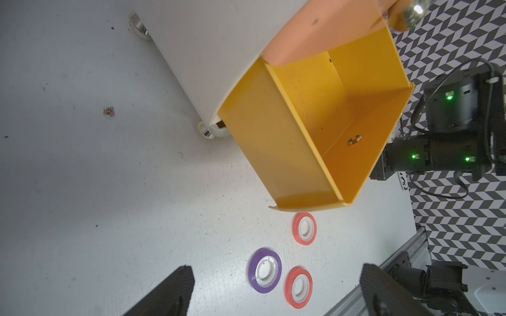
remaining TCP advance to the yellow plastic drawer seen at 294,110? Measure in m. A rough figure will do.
0.04 metres.

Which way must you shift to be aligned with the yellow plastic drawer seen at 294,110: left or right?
Right.

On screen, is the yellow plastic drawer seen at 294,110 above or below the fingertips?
Above.

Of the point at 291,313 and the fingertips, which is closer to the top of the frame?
The fingertips.

